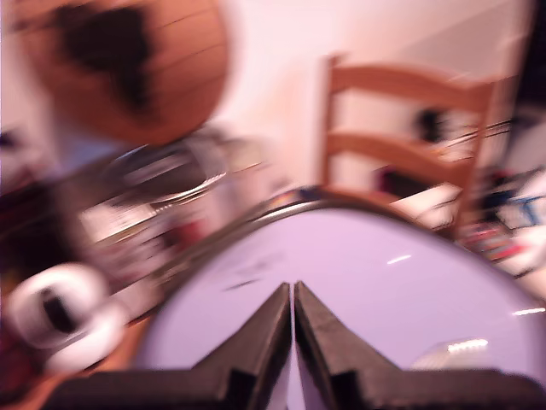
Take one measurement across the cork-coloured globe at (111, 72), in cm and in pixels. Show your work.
Actual size ≈ 21.5 cm
Opposite edges: (34, 72), (227, 72)
Size in pixels = 227 − 34 = 193 px
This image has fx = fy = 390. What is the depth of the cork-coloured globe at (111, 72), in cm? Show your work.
Distance from the camera = focal length × actual size / size in pixels = 390 × 21.5 / 193 = 43.4 cm
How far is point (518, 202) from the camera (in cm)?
134.9
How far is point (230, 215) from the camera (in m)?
0.63
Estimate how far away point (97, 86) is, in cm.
40.2
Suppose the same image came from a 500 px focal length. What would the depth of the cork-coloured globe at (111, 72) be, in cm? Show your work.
Distance from the camera = focal length × actual size / size in pixels = 500 × 21.5 / 193 = 55.7 cm
